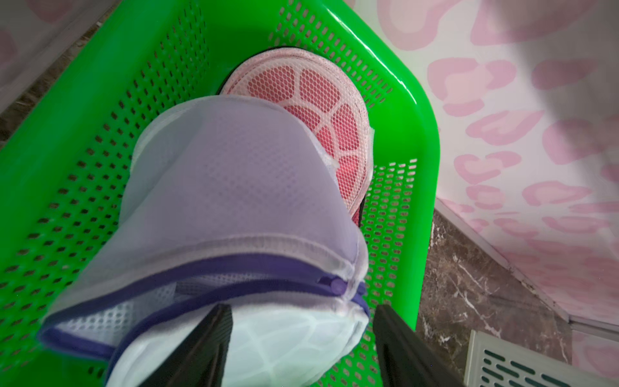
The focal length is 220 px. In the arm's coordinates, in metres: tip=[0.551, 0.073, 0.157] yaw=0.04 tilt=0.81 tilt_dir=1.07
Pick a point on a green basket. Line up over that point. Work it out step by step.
Green basket: at (162, 55)
Spot straight below the gripper: (290, 308)
Error right in the picture: about -0.071 m
Error up in the picture: about 0.137 m
Picture right, in the arm's axes = (cos(yaw), sin(yaw)) = (cos(0.04), sin(0.04)) = (0.999, 0.040)
Picture up, in the arm's axes = (-sin(yaw), cos(yaw)) = (-0.040, 0.999)
Move = error right * picture right + error up * picture up = -0.071 * (0.999, 0.040) + 0.137 * (-0.040, 0.999) = (-0.076, 0.134) m
Target = tip + move = (0.551, 0.073) + (-0.076, 0.134) = (0.475, 0.207) m
Length of the move = sqrt((-0.076)^2 + 0.134^2) = 0.154 m
Lined up to begin with (within 0.02 m)? 0.154 >= 0.02, so no
